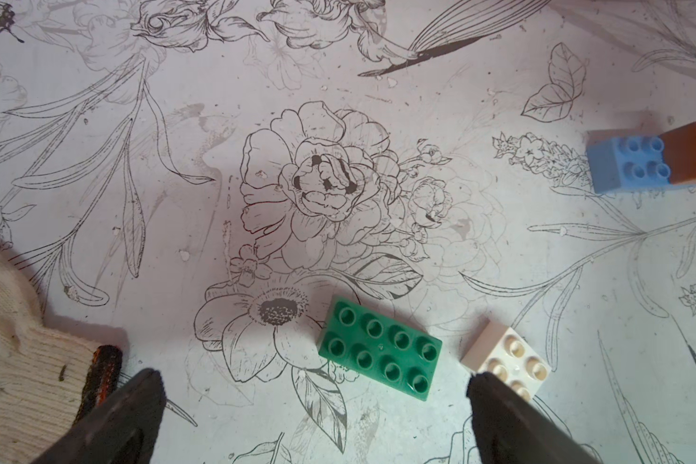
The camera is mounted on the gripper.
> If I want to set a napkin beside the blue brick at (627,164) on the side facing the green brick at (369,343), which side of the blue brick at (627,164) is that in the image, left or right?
left
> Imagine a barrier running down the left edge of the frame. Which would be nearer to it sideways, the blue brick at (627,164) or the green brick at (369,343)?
the green brick
